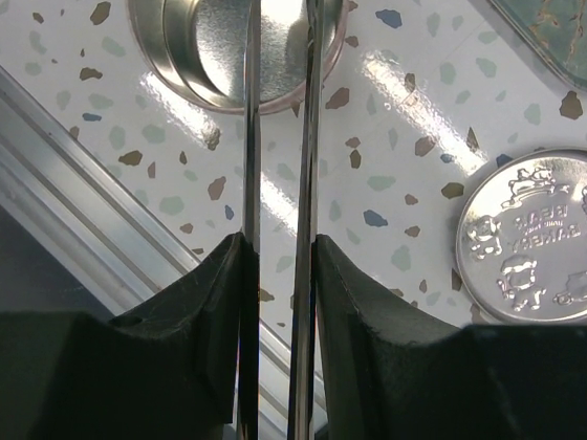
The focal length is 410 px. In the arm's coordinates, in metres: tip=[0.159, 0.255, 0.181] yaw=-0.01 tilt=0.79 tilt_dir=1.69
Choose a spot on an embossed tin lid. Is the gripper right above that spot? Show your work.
Embossed tin lid: pixel (542, 241)
Spot straight below the gripper: (310, 197)
Offset right in the picture ≈ 0.170 m
Offset up in the picture ≈ -0.030 m
Picture right, in the arm's axes = (cos(yaw), sin(yaw)) = (cos(-0.01), sin(-0.01)) = (1.000, -0.010)
Picture up, in the arm's axes = (-sin(yaw), cos(yaw)) = (0.010, 1.000)
Move = offset right · picture right + offset up · picture up = 0.170 · (1.000, -0.010) + (-0.030) · (0.010, 1.000) = (0.170, -0.032) m
Target = tip + move = (0.159, 0.255) + (0.170, -0.032) = (0.329, 0.223) m
Length of the move = √(0.170² + (-0.032)²) = 0.173 m
Lined up (within 0.02 m)? 0.173 ≥ 0.02, so no
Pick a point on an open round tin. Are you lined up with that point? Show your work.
Open round tin: pixel (165, 0)
Spot straight below the gripper: (310, 197)
Offset right in the picture ≈ -0.105 m
Offset up in the picture ≈ 0.145 m
Picture right, in the arm's axes = (cos(yaw), sin(yaw)) = (cos(-0.01), sin(-0.01)) = (1.000, -0.010)
Picture up, in the arm's axes = (-sin(yaw), cos(yaw)) = (0.010, 1.000)
Move = offset right · picture right + offset up · picture up = -0.105 · (1.000, -0.010) + 0.145 · (0.010, 1.000) = (-0.104, 0.146) m
Target = tip + move = (0.159, 0.255) + (-0.104, 0.146) = (0.055, 0.401) m
Length of the move = √((-0.104)² + 0.146²) = 0.179 m
Lined up (within 0.02 m)? 0.179 ≥ 0.02, so no
